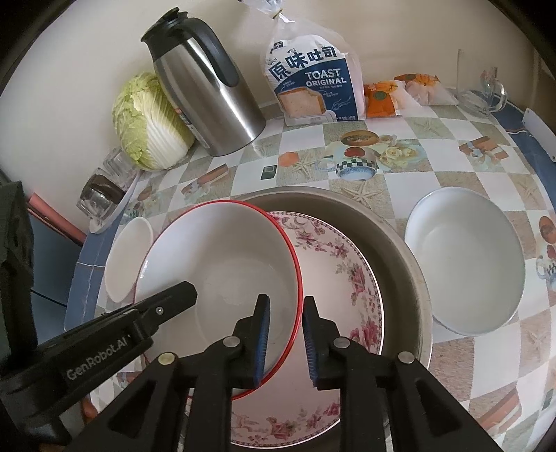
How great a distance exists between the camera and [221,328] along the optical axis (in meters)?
0.144

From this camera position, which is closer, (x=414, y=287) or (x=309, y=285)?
(x=414, y=287)

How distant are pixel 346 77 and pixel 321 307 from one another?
0.906 ft

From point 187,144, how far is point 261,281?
0.367 meters

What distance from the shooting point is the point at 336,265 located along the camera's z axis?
0.501 feet

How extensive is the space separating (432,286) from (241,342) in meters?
0.154

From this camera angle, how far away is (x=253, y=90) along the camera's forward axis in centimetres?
36.2

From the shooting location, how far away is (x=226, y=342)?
77 mm

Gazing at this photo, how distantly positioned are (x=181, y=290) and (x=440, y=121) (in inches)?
15.78

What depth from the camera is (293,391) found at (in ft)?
0.391

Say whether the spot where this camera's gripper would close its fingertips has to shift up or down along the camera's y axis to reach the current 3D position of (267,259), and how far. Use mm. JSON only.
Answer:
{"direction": "up", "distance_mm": 27}

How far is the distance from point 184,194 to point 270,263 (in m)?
0.264

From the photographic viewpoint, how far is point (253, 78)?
338 mm

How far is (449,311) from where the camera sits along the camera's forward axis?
5.32 inches

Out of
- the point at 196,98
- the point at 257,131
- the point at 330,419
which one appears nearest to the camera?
the point at 330,419

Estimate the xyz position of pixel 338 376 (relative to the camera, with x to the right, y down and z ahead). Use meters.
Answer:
(0.020, 0.046, 0.063)

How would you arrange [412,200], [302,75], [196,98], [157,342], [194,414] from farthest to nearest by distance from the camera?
[196,98] → [302,75] → [412,200] → [157,342] → [194,414]

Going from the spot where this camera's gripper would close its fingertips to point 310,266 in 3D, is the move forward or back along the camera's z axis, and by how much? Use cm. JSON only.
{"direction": "forward", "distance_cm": 3.7}

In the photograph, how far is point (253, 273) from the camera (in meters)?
0.151

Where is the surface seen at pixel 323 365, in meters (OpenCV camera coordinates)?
(0.015, 0.044, 0.068)

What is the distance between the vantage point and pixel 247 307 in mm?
146

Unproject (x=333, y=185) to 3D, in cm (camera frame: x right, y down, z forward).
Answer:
(5.9, -6.8, 23.4)

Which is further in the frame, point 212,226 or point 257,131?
point 257,131

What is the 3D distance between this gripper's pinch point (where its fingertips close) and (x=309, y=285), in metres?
0.038

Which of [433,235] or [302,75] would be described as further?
[302,75]

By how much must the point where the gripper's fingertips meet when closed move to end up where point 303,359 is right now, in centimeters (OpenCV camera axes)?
(1.4, 4.2, 0.3)

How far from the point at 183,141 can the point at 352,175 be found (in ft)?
1.067
